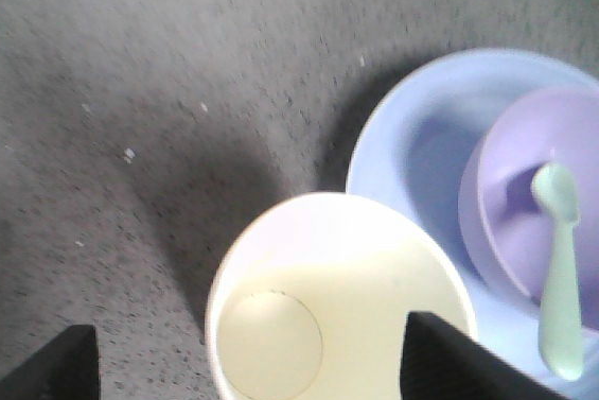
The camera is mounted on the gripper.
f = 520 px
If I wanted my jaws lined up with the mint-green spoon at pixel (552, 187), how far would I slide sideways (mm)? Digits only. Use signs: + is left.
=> -187
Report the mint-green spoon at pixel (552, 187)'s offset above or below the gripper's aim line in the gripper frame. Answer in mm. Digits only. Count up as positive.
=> -27
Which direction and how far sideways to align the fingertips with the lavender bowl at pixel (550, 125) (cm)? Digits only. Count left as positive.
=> -18
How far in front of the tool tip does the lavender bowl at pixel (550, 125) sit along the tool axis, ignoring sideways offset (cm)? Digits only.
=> 20
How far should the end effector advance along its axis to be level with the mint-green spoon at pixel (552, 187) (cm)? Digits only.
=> 20
